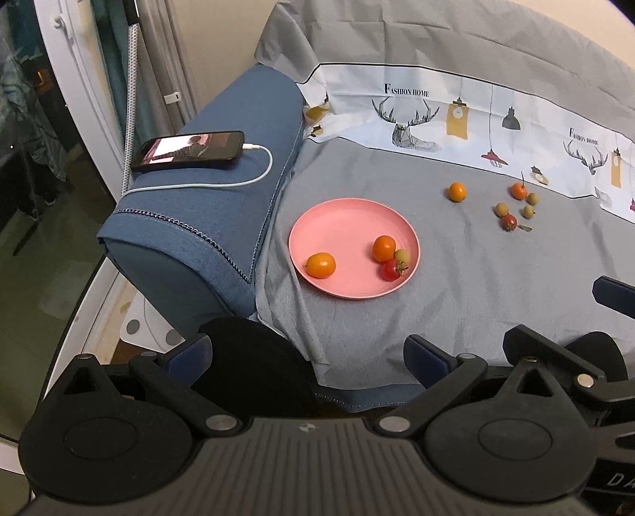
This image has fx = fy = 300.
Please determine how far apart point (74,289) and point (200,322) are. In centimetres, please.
approx 88.0 centimetres
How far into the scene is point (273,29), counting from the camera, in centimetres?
About 59.6 centimetres from the camera.
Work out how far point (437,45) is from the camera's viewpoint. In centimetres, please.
The depth is 55.6 centimetres.
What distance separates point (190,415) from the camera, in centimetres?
6.1 centimetres.
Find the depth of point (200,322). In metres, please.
I'd estimate 0.406 metres.
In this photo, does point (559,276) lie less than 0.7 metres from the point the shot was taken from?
yep
